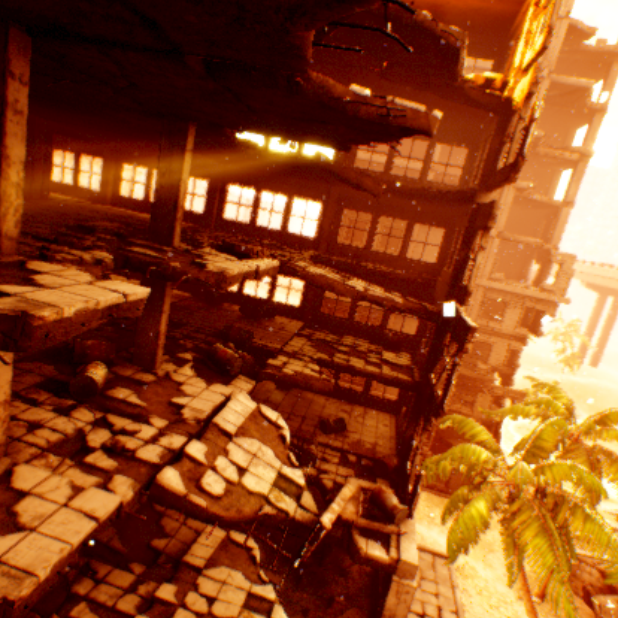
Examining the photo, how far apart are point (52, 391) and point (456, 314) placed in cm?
1001

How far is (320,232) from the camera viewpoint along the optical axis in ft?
66.0

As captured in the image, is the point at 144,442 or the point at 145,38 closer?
the point at 145,38

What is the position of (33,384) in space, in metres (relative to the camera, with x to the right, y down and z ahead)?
(-5.47, 1.51, 9.03)

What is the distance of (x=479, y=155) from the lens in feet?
56.4

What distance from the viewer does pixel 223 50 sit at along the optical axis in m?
4.87

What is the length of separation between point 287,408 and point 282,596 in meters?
7.19

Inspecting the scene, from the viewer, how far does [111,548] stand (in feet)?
32.5

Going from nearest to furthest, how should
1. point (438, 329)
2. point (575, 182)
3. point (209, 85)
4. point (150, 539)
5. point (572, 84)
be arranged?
1. point (209, 85)
2. point (150, 539)
3. point (438, 329)
4. point (572, 84)
5. point (575, 182)

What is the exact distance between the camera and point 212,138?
12165mm

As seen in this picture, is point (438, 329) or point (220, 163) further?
point (220, 163)

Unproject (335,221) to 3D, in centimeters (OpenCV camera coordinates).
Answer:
(100, -350, 1995)

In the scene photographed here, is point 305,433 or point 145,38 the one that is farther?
point 305,433

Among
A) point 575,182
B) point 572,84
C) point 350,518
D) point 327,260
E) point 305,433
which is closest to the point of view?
point 350,518

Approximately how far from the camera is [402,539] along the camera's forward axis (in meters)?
11.9

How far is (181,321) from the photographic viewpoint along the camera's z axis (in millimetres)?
16255

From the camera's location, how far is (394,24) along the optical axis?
10.2 metres

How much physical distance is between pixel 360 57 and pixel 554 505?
59.5 ft

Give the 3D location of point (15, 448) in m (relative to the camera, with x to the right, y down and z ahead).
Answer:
(-4.53, 2.16, 6.95)

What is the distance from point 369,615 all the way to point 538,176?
3686 centimetres

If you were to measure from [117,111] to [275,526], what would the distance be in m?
9.33

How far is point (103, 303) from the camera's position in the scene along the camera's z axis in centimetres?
490

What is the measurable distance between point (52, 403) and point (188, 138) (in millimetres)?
6129
